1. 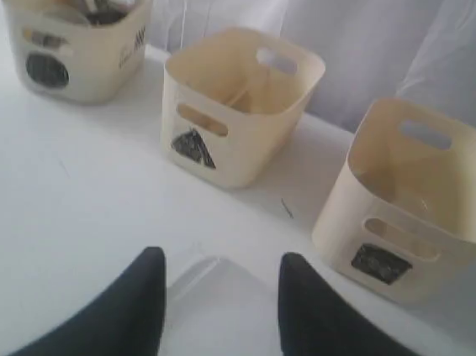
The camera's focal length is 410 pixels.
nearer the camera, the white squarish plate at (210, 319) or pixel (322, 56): The white squarish plate at (210, 319)
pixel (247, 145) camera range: 21.3 inches
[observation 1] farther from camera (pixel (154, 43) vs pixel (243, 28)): Pixel (154, 43)
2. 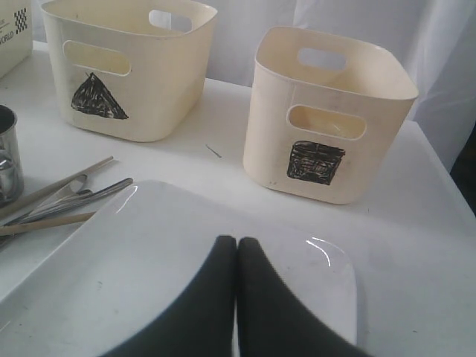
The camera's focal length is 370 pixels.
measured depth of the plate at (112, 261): 13.3 inches
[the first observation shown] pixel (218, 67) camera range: 27.8 inches
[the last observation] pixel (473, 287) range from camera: 14.8 inches
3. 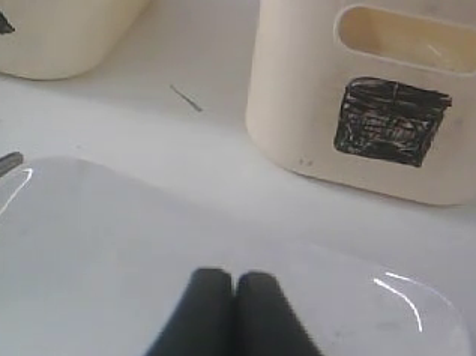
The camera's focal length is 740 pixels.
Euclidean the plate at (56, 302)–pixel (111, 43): 9.6 inches
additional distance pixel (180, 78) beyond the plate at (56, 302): 7.1 inches
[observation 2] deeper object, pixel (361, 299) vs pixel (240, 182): Pixel (240, 182)
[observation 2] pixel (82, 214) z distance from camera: 14.7 inches
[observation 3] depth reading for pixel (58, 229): 15.5 inches
